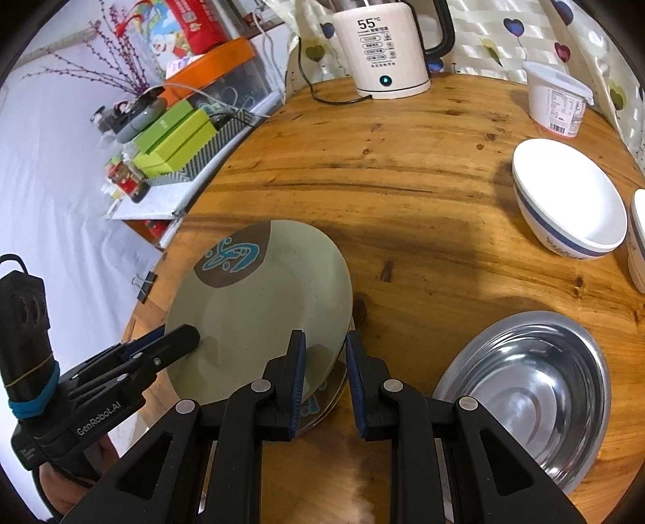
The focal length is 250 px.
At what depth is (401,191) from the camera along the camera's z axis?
0.225 m

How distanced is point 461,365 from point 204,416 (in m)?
0.118

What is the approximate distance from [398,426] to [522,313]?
0.101 m

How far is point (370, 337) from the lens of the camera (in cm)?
17.1

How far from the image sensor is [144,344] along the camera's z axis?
0.153m

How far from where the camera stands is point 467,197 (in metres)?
0.195

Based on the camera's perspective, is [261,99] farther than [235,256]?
Yes

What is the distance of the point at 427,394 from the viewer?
13.8 centimetres

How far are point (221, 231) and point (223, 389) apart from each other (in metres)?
0.217

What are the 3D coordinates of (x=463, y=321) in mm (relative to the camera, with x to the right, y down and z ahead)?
(99, 33, 151)

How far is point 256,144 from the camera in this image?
0.394 meters

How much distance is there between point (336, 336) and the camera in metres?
0.125

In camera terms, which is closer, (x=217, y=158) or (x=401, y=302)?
(x=401, y=302)

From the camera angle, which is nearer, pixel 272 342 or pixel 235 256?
pixel 272 342

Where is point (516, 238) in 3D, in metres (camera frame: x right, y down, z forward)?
(0.163, -0.029, 0.160)

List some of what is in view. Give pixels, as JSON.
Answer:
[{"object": "white tub", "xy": [558, 101]}, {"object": "steel bowl", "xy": [524, 387]}]

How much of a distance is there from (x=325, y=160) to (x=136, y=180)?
593mm

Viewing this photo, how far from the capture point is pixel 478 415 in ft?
0.187
